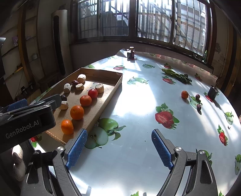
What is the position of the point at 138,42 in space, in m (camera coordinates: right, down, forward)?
(0.278, -0.893, 1.112)

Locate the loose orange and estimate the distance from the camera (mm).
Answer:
(185,94), 281 mm

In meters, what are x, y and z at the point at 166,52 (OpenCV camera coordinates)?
(0.664, -0.723, 1.010)

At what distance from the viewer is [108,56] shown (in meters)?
1.443

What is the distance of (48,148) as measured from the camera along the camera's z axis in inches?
5.71

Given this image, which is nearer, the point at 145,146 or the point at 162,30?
the point at 145,146

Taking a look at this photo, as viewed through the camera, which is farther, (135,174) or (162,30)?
(162,30)

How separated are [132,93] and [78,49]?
1.897 metres

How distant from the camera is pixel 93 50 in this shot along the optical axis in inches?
57.78

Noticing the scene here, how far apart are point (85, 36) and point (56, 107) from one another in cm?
218.9

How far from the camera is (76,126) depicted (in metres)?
0.198

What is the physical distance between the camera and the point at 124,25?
3.817 ft

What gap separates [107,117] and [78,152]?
0.147 metres

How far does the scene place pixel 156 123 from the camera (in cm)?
21.3

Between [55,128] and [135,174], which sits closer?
[135,174]

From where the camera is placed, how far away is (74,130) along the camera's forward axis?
18.9cm

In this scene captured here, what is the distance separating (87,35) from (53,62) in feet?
3.027

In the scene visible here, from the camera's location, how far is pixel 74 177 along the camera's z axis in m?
0.115
